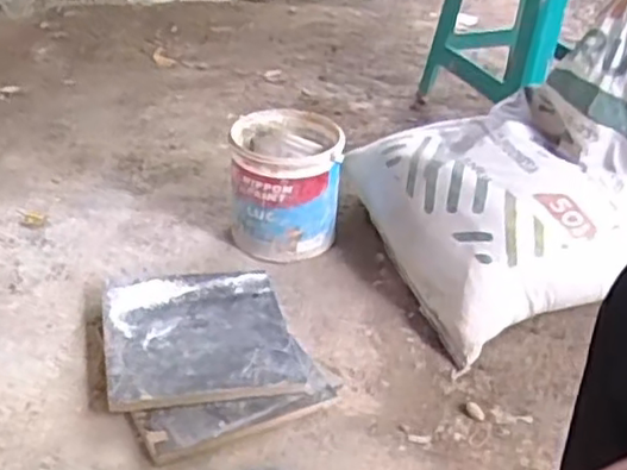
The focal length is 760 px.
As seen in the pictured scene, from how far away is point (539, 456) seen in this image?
3.157 feet

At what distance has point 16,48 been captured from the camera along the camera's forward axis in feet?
5.848

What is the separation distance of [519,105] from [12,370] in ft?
2.711

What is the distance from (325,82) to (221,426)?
43.08 inches

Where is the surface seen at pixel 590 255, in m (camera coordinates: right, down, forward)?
(0.383, 0.027, 1.075)

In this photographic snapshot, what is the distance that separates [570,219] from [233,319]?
0.491 meters

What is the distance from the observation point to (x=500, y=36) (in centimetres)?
180.7

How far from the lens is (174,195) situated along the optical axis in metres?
1.342

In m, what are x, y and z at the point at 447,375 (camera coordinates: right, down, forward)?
(0.183, 0.191, 1.067)

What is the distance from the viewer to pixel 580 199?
1.099m

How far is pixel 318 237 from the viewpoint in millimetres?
1215

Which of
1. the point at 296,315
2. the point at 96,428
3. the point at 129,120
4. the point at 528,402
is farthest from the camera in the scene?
the point at 129,120

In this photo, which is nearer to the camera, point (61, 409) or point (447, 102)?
point (61, 409)

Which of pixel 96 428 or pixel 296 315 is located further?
pixel 296 315

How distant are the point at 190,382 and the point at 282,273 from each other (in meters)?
0.304

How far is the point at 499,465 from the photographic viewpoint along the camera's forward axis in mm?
948

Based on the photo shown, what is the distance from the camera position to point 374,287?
118.4cm

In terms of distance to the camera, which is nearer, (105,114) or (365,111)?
(105,114)

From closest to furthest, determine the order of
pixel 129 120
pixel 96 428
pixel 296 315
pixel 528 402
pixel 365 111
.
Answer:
pixel 96 428
pixel 528 402
pixel 296 315
pixel 129 120
pixel 365 111

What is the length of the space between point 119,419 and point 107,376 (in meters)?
0.059

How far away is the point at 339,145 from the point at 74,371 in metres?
0.494

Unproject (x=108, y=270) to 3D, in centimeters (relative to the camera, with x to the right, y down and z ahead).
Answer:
(-31.2, 5.4, 116.2)

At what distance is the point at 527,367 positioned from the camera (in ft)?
3.561
